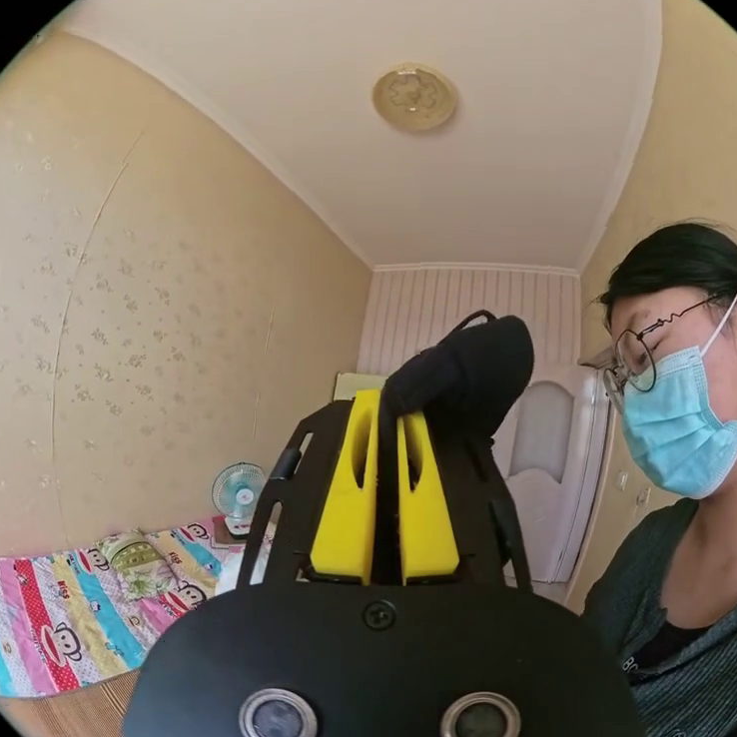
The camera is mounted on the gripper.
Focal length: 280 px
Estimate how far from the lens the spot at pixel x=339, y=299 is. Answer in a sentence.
The depth of the spot at pixel x=339, y=299 is 2.73 meters.
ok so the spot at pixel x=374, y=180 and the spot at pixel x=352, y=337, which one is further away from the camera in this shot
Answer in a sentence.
Given the spot at pixel x=374, y=180 and the spot at pixel x=352, y=337, the farther one from the lens is the spot at pixel x=352, y=337.
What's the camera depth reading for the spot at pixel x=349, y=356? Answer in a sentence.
The spot at pixel x=349, y=356 has a depth from the camera of 2.97 meters.
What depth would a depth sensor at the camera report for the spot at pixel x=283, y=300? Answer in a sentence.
From the viewpoint of this photo, the spot at pixel x=283, y=300 is 2.15 meters away.
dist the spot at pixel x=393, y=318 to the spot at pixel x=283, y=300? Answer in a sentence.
A straight line from the spot at pixel x=393, y=318 to the spot at pixel x=283, y=300 would be 1.28 meters long.
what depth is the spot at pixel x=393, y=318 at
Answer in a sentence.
The distance between the lens and the spot at pixel x=393, y=318 is 3.01 meters.
